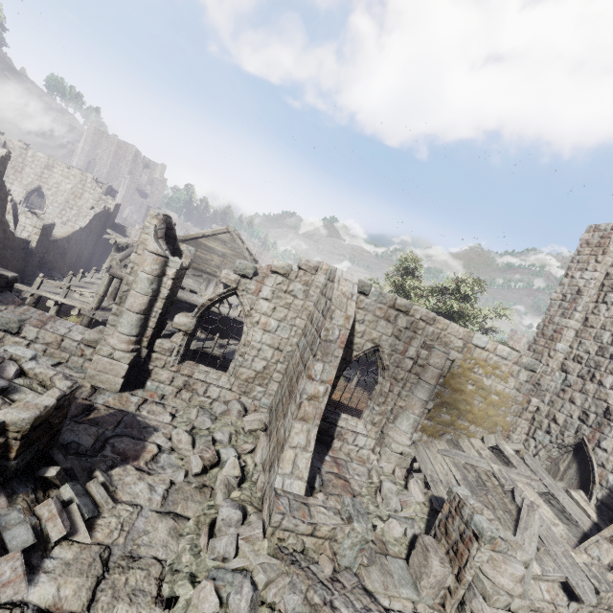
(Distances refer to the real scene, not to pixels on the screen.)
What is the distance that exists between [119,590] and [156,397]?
5.65 meters

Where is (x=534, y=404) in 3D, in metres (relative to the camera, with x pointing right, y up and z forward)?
(9.01, -3.87, 12.09)

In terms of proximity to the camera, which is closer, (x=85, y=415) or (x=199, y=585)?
(x=199, y=585)

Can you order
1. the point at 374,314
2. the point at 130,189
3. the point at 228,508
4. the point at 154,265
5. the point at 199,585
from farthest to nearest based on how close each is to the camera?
the point at 130,189 → the point at 374,314 → the point at 154,265 → the point at 228,508 → the point at 199,585

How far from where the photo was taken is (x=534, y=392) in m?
12.1

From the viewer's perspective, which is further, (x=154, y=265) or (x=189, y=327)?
(x=189, y=327)

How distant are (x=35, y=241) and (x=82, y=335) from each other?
54.2 ft

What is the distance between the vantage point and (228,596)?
486 centimetres

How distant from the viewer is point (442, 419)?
466 inches

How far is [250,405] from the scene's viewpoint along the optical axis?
10641 millimetres

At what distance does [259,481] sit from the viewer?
7465 mm

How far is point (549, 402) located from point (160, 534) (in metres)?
13.6

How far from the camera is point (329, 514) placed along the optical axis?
6.42 metres

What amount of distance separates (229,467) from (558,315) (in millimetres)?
13508

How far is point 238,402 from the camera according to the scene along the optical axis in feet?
33.7

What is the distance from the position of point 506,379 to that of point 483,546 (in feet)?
24.0

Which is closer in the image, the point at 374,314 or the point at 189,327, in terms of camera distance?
the point at 189,327

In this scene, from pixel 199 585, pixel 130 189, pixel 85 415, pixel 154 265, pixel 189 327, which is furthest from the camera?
pixel 130 189

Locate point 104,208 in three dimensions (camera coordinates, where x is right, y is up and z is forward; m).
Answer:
(-18.82, 9.16, 28.61)

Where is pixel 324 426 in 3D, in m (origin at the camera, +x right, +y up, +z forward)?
(0.65, -4.38, 11.18)

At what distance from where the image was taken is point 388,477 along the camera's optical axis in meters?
10.4

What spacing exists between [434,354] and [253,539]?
806cm

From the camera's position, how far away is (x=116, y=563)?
4930 mm
